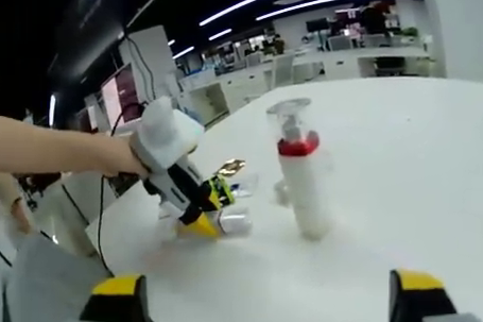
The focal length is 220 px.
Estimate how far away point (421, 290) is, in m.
0.07
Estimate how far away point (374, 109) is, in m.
0.57
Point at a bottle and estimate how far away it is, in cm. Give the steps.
Pixel: (298, 140)
Endpoints: (284, 174), (319, 165)
Size in pixels = sqrt((319 - 284)^2 + (174 - 165)^2) = 36 px
Physical size: about 3.8 cm
Distance = focal length * physical size / size in pixels = 220 * 3.8 / 36 = 23.2 cm
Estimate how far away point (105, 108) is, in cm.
78.7
